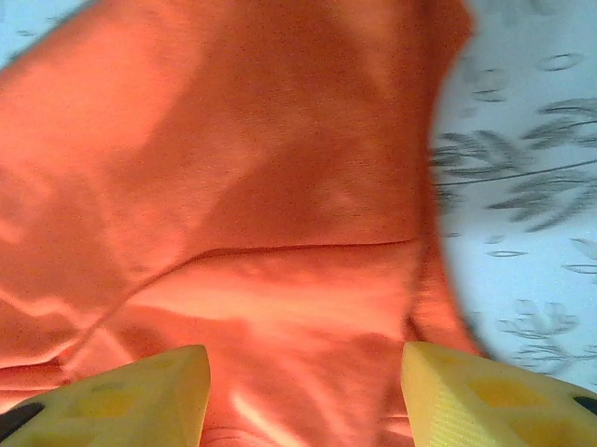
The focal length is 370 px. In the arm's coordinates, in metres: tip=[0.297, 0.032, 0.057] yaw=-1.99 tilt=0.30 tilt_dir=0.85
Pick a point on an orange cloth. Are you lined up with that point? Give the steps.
Orange cloth: pixel (215, 177)
Where the gripper would land: (332, 293)
Gap right in the picture ≈ -0.046 m
Gap up in the picture ≈ 0.037 m
Picture right, in the arm's axes = (cos(yaw), sin(yaw)) = (cos(-1.99), sin(-1.99)) = (-0.407, -0.913)
Picture up, in the arm's axes = (-sin(yaw), cos(yaw)) = (0.913, -0.407)
Move = gap right · picture right + gap up · picture up = -0.046 · (-0.407, -0.913) + 0.037 · (0.913, -0.407) = (0.053, 0.027) m
New position = tip + move = (0.297, 0.032) + (0.053, 0.027) = (0.350, 0.059) m
Distance to move = √(0.053² + 0.027²) = 0.059 m
Lined up (within 0.02 m)? 0.059 ≥ 0.02, so no
